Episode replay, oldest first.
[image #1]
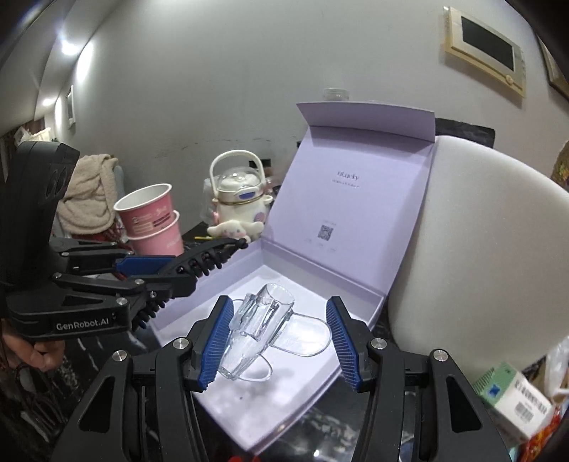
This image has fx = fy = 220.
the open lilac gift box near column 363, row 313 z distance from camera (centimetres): 27.1
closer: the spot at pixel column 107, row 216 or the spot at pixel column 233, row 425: spot at pixel column 233, row 425
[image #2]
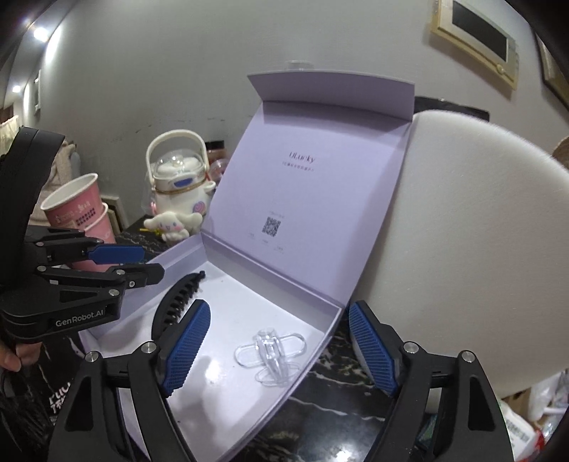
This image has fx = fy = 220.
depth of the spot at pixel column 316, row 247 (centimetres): 22.5
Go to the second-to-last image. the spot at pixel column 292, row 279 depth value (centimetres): 35.0
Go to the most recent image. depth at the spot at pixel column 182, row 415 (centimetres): 15.0
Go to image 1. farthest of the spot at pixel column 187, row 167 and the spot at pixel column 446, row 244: spot at pixel column 187, row 167
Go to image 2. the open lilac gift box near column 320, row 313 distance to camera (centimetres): 22.6
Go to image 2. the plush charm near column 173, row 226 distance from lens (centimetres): 27.7
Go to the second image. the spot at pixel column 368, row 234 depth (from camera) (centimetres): 20.3
